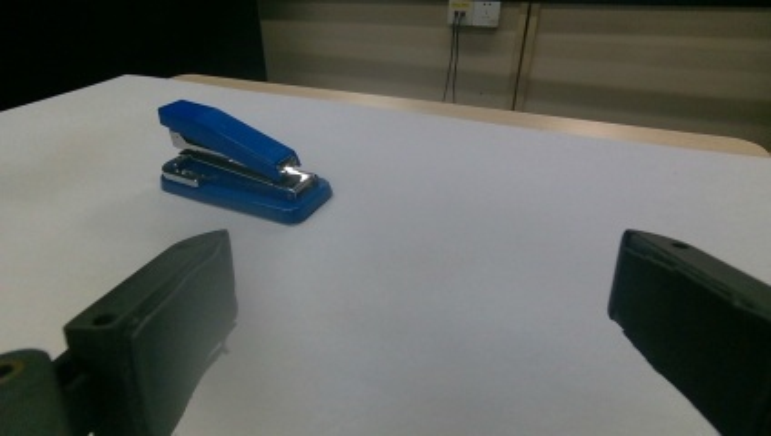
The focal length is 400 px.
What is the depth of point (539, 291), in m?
0.206
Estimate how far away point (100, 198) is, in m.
0.296
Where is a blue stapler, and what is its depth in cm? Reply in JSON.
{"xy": [233, 169], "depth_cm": 27.9}
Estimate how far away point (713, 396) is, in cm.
6.6
